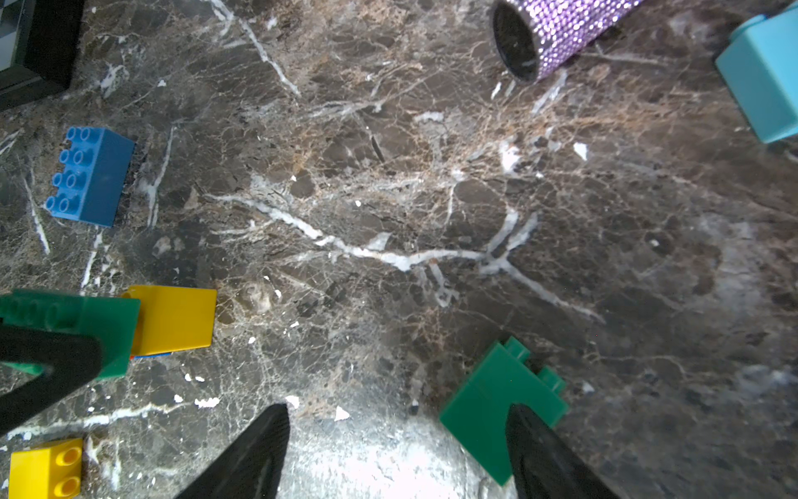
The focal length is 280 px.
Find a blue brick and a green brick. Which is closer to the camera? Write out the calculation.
Blue brick: pixel (89, 181), depth ~ 19.3 cm
Green brick: pixel (500, 385), depth ~ 11.0 cm
Comparison: 11.0 < 19.3
Closer: green brick
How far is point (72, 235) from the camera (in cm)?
22.0
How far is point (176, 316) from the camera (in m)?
0.149
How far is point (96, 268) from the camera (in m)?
0.207
